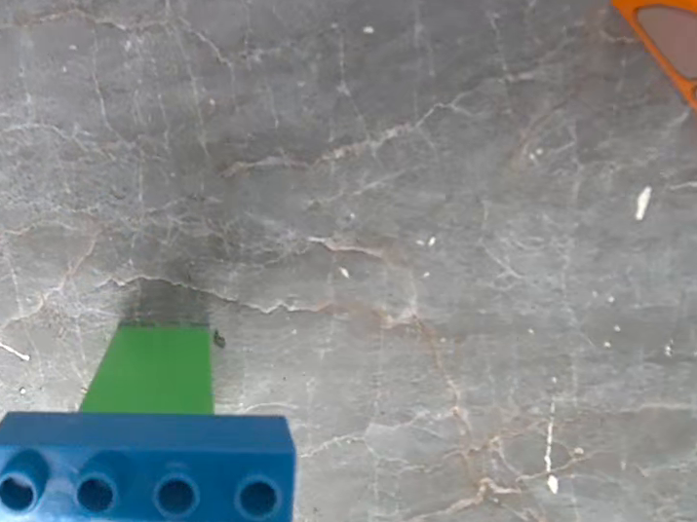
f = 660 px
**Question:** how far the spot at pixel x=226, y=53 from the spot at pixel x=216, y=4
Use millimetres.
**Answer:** 13 millimetres

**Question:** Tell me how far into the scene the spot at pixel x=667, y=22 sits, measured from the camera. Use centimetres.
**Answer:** 21.8 centimetres

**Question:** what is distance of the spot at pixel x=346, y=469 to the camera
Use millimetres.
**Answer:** 233 millimetres

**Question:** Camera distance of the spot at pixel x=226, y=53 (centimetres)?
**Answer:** 20.6 centimetres

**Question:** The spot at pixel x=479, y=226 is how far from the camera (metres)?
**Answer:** 0.230 metres

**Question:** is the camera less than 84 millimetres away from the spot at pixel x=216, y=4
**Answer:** no

